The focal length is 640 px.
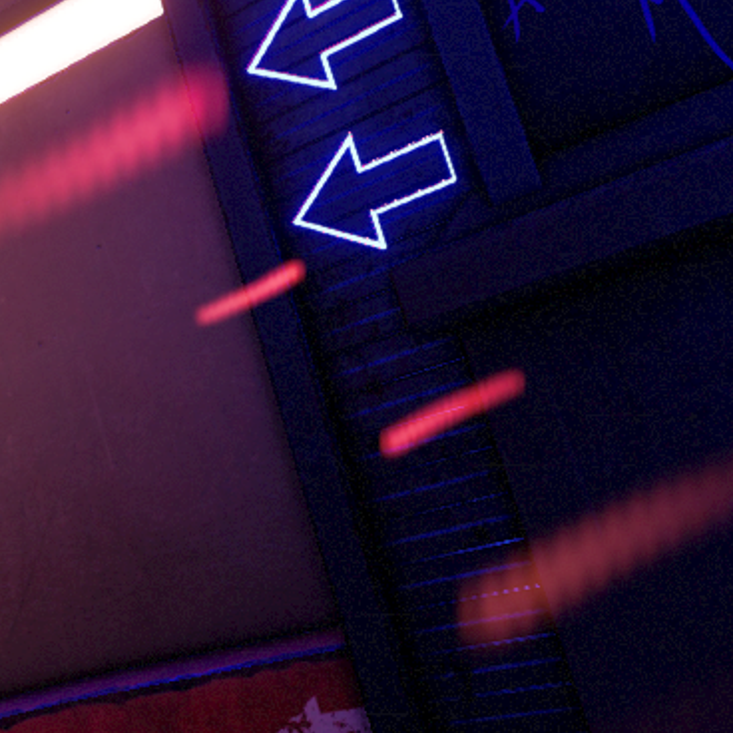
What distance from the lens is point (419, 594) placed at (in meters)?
5.16

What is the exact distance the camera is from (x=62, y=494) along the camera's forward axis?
6767 millimetres

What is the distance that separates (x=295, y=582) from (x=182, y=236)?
11.8 ft

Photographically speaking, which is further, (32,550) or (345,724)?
(32,550)

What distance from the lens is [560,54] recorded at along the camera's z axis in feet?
15.8

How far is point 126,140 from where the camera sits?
6.54m

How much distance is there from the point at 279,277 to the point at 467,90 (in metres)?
2.05

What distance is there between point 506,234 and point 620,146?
1.11m

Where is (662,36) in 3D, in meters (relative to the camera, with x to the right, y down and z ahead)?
(2.11, -2.38, 4.61)

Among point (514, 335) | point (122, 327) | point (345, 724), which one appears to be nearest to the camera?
point (514, 335)

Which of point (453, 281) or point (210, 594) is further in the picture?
point (210, 594)

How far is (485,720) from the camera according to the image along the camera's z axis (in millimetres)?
5028

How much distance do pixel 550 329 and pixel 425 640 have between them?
104 inches

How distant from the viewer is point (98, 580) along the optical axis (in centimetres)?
666

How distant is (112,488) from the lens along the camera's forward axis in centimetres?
661

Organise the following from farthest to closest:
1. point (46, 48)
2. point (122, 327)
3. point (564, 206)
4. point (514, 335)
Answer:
point (46, 48)
point (122, 327)
point (514, 335)
point (564, 206)

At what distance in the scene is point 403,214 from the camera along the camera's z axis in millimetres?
5143

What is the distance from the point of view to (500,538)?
4965 mm

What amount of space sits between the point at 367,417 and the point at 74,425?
347 cm

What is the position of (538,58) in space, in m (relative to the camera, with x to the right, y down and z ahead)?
(1.31, -2.36, 4.86)

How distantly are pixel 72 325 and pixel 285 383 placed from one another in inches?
117

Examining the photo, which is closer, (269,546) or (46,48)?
(269,546)

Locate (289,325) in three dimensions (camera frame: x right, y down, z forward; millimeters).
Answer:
(-645, -344, 5227)
